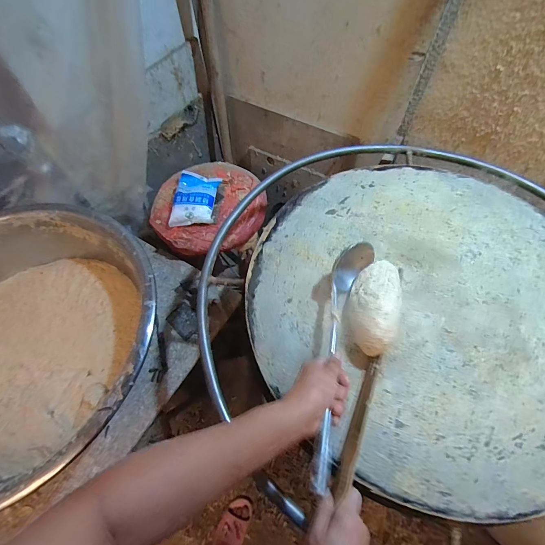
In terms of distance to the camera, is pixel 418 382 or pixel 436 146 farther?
pixel 436 146

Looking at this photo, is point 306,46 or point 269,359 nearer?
point 269,359

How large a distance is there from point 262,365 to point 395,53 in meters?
0.802

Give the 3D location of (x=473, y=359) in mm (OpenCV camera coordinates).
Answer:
(318, 137, 490)

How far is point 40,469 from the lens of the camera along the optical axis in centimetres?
47.0

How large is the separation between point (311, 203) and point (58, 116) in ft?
2.074

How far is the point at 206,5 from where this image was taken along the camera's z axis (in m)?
0.871

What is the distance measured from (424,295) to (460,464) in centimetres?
25.5

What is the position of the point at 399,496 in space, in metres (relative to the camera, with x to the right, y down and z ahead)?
(0.169, 0.297, 0.410)

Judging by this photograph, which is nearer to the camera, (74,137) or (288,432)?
(288,432)

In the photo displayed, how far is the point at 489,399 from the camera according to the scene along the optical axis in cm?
46.0

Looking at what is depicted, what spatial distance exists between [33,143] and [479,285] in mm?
1030

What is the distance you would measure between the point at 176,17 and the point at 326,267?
2.979ft

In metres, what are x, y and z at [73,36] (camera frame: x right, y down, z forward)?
(-0.445, -0.530, 0.692)

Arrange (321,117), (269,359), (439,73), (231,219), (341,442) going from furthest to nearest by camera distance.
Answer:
(321,117), (439,73), (231,219), (269,359), (341,442)

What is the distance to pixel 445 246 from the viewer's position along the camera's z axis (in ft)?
1.952

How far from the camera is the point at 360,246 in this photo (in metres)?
0.549

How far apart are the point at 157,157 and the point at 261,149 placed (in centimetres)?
39.6

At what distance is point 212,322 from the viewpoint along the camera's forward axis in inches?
29.26

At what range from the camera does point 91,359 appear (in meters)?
0.681

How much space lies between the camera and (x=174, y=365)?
2.316 ft

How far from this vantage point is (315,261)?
587mm

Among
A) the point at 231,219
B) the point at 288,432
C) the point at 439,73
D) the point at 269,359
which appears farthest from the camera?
the point at 439,73
